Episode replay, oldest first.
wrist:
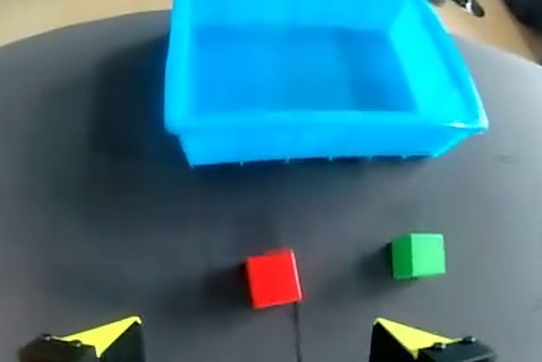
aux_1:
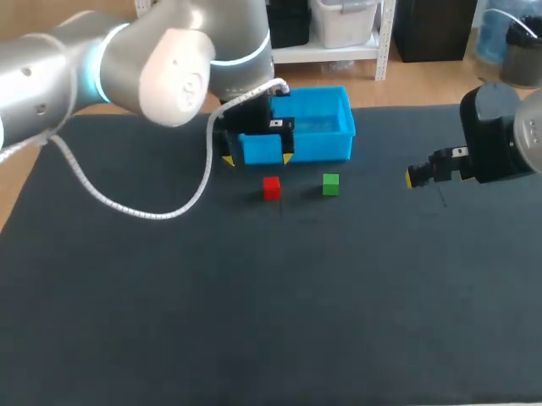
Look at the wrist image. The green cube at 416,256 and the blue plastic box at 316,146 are 10.5 centimeters apart.
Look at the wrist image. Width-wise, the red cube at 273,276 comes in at 3.1 centimeters.
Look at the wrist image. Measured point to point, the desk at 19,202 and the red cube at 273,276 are 21.5 centimeters apart.
